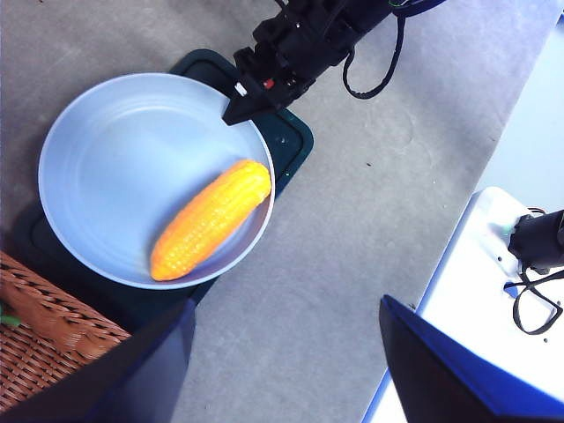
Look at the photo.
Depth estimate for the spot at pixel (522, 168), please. Approximately 53.0 centimetres
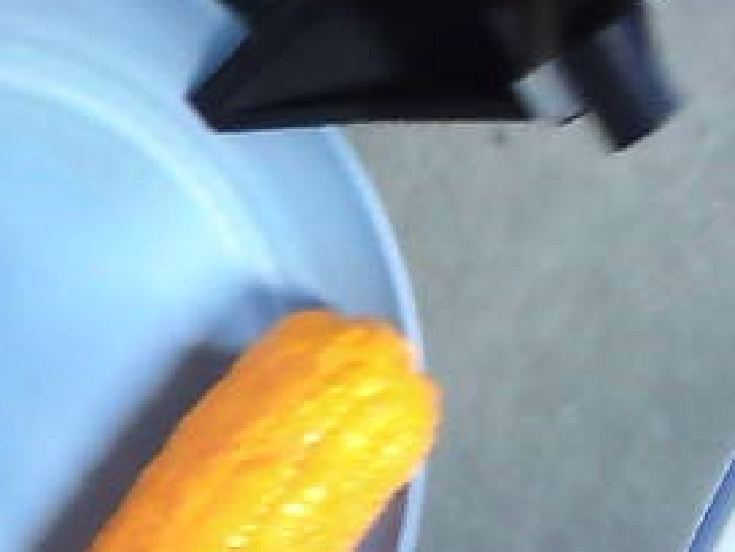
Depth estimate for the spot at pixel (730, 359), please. Approximately 45.0 centimetres
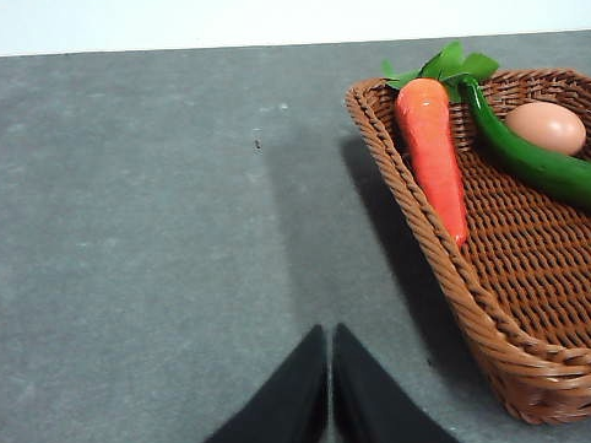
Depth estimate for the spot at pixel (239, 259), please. Approximately 35.2 centimetres
